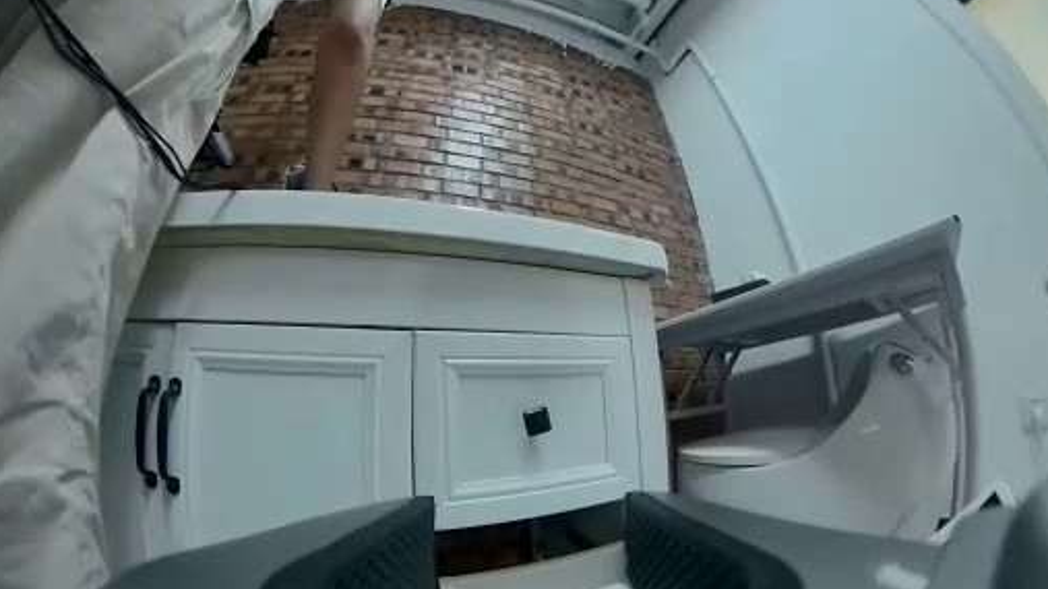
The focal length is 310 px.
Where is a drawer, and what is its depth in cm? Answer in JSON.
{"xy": [486, 468], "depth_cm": 32.8}
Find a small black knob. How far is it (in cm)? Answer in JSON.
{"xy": [538, 420], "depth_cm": 34.2}
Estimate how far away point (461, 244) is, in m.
0.347
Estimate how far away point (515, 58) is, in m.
1.136
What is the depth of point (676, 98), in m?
1.273
